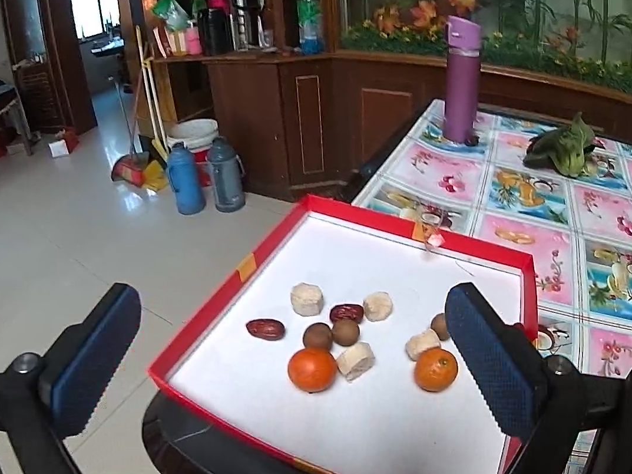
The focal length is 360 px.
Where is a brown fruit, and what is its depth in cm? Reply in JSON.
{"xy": [316, 336], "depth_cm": 25.3}
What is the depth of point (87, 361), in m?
0.07
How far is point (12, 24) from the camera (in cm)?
317.3
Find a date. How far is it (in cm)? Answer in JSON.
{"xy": [264, 329], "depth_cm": 27.2}
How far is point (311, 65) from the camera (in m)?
1.52
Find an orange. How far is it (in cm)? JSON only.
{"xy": [437, 366], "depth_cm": 21.6}
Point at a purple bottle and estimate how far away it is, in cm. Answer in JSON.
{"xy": [463, 62], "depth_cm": 53.6}
